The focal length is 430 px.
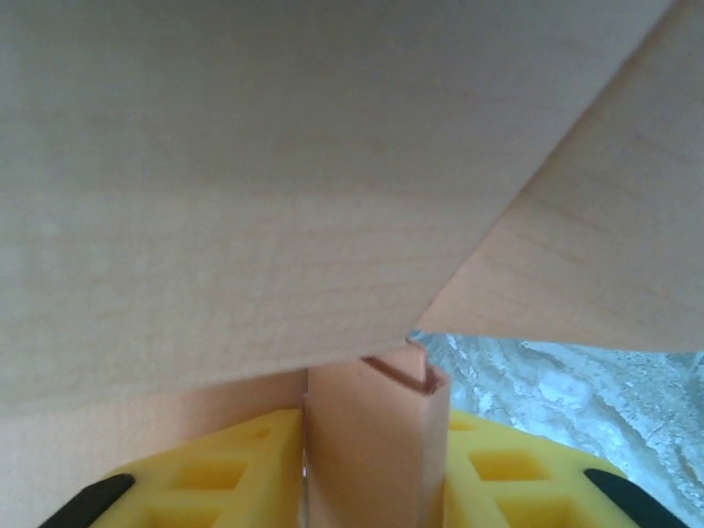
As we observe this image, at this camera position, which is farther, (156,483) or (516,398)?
(516,398)

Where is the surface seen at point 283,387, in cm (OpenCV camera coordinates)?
(-1.5, 2.6, 9.1)

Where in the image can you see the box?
(254, 165)

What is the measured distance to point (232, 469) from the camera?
70 millimetres

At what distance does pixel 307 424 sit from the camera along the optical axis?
9.2cm

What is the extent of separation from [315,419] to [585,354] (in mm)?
164

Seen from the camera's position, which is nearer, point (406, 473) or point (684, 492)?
point (406, 473)

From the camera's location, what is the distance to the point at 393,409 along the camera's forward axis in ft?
0.22

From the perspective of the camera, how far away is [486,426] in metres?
0.08

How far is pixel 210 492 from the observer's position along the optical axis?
6.0 centimetres

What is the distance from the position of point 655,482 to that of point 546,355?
71mm

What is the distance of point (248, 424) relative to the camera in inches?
3.24

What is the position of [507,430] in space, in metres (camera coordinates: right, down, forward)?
(0.028, 0.030, 0.076)

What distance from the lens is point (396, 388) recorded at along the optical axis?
6.7cm

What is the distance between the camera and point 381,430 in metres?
0.07

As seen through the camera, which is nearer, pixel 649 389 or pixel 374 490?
pixel 374 490

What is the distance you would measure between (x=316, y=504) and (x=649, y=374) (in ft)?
0.61
